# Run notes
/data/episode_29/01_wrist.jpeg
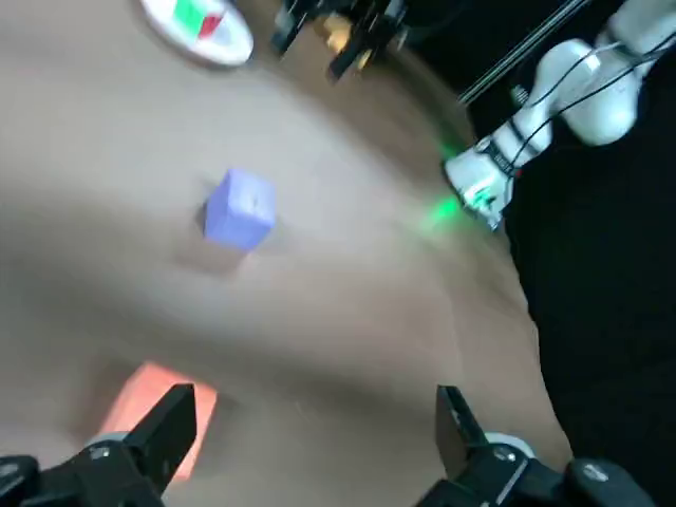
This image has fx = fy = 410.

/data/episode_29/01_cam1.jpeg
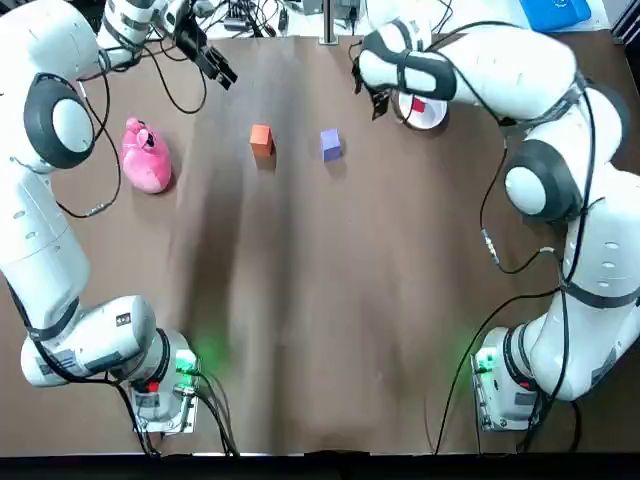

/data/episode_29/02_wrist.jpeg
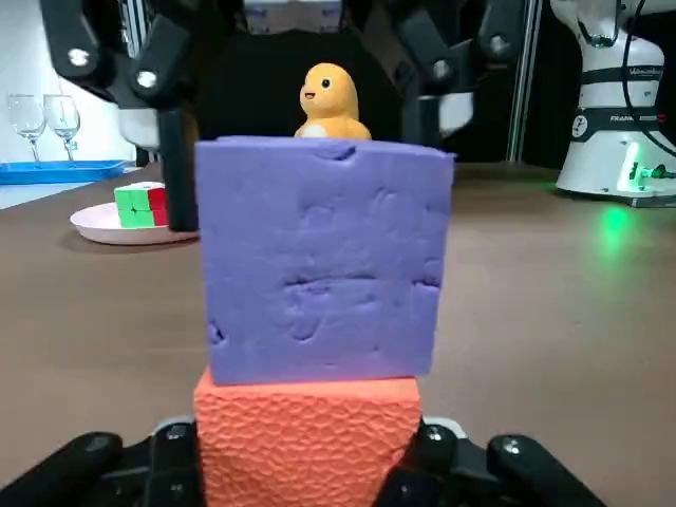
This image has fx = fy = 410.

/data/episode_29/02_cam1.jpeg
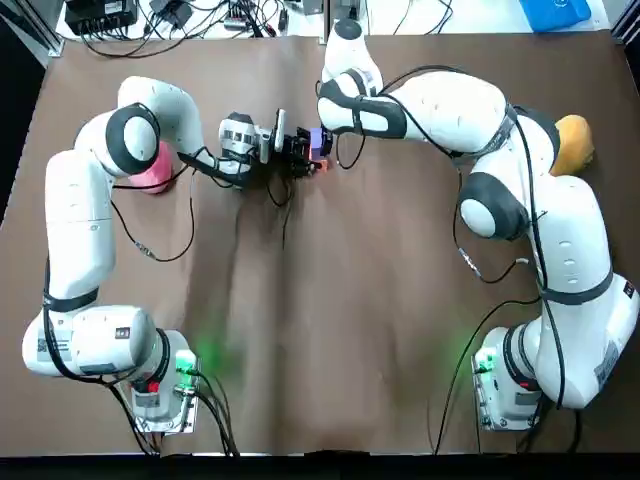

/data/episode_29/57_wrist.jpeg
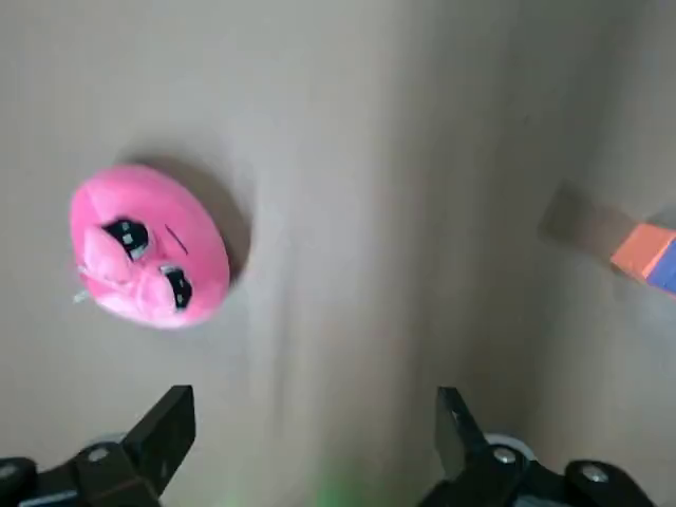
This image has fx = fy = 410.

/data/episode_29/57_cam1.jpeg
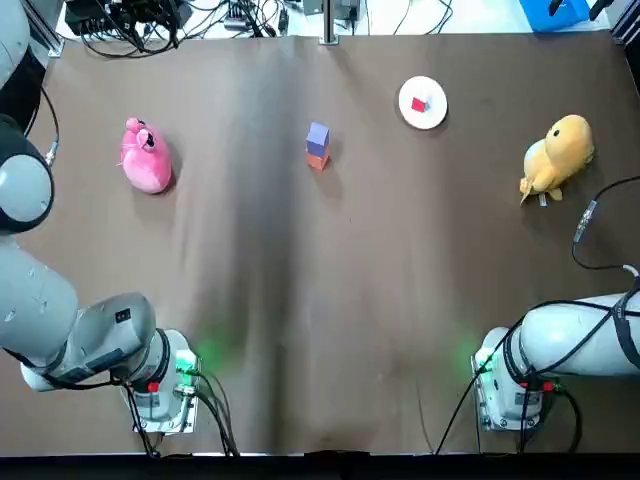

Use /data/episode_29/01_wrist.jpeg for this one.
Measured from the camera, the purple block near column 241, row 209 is 17.6 inches away.
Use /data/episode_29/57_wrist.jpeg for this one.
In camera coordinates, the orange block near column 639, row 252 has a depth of 19.8 inches.
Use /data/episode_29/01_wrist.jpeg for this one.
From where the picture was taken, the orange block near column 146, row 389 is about 11.8 inches away.
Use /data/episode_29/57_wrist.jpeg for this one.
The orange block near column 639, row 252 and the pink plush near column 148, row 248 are 22.2 inches apart.
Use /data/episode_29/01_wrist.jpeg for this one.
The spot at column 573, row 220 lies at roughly 38.0 inches from the camera.
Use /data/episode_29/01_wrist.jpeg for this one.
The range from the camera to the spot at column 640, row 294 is 30.9 inches.
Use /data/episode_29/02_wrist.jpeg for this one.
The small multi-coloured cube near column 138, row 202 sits 18.3 inches from the camera.
